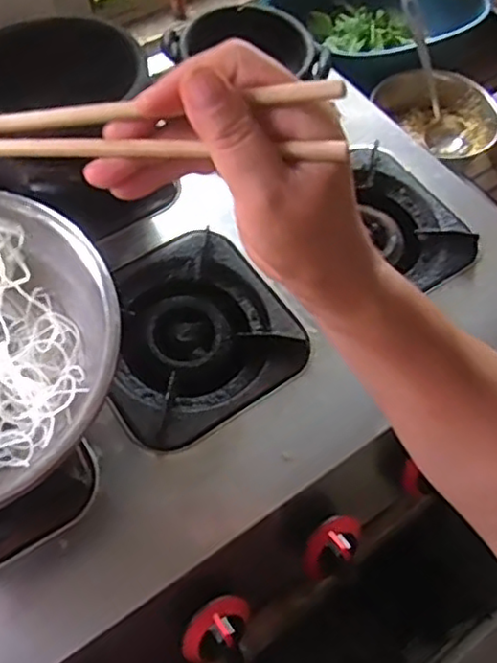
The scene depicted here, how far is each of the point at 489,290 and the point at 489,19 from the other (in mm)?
477

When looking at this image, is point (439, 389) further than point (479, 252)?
No

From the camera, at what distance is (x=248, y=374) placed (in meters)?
0.594

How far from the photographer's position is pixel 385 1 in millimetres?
1001

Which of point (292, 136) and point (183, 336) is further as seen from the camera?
point (183, 336)

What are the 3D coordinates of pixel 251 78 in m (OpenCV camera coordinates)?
(0.001, -0.101, 0.253)

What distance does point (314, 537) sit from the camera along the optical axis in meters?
0.547

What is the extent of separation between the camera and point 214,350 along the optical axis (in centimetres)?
61.6

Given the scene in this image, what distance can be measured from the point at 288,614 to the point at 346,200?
0.441 metres

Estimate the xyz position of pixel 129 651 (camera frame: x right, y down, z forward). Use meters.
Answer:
(-0.099, 0.258, 0.560)

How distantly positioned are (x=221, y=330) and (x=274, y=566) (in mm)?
210

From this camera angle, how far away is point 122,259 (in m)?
0.628

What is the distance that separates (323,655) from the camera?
90.7cm

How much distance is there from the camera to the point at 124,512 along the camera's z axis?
0.564 m

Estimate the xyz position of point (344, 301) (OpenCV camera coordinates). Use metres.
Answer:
(0.042, -0.014, 0.294)

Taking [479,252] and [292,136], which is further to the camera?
[479,252]

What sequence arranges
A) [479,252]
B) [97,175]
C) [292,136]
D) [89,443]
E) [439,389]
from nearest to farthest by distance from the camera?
[292,136], [97,175], [439,389], [89,443], [479,252]

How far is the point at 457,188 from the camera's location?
0.711 m

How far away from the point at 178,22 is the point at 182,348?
0.552 meters

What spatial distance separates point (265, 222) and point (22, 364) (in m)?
0.331

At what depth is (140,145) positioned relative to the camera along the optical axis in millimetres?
280

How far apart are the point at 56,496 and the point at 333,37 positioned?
777mm

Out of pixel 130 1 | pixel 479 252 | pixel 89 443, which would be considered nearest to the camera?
pixel 89 443
